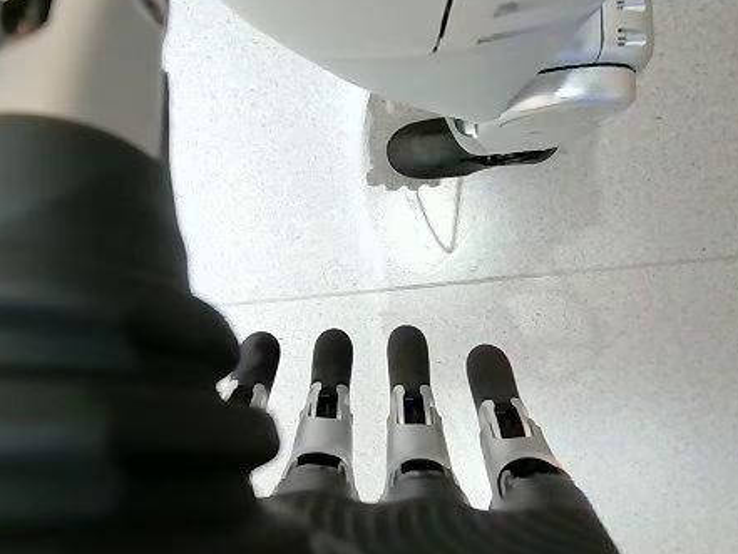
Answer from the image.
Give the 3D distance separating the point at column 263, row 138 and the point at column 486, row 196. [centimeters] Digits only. 28
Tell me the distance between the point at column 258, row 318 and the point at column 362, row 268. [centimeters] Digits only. 15
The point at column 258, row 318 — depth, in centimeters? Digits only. 66
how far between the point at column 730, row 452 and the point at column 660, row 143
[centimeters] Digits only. 37
